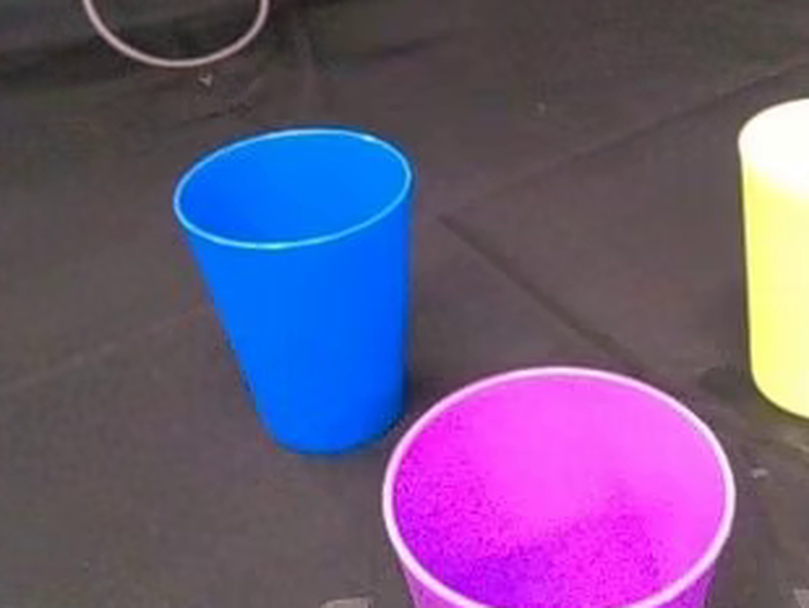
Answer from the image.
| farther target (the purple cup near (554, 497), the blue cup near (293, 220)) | blue cup |
